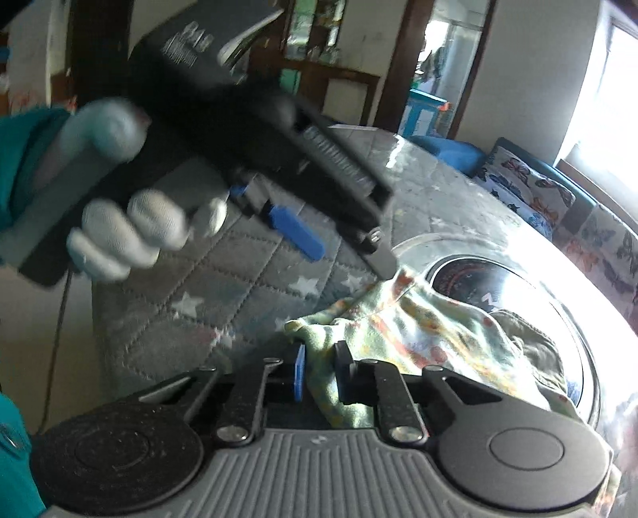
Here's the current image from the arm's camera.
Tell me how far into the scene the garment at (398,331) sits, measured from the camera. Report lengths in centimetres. 20.5 centimeters
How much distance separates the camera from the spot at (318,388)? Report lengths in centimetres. 14.3 centimeters
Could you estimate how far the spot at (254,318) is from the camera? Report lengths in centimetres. 21.0 centimeters
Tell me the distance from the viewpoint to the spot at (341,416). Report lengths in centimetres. 13.8 centimeters
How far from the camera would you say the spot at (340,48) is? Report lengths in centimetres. 246.5 centimeters
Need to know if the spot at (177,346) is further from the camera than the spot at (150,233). Yes
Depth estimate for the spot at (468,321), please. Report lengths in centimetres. 22.0 centimeters
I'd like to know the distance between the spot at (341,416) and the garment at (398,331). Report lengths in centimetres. 8.7 centimeters
